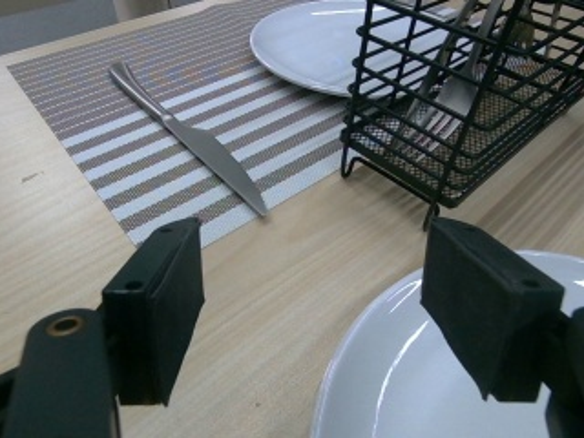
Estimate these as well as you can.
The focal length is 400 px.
### Need the closer of the spot at (218,41) and the spot at (203,152) to the camera.
spot at (203,152)

### Can you see whether the spot at (442,420) or the spot at (431,42) is farther from the camera?
spot at (431,42)

### Need depth of the spot at (104,400) from the camera. Answer in cm.
4.9

### What is the range offset of the spot at (97,126) behind the spot at (117,322)? Answer in cm.
22.7

### how far apart the spot at (442,420) and the spot at (97,126)
Answer in cm.
29.0

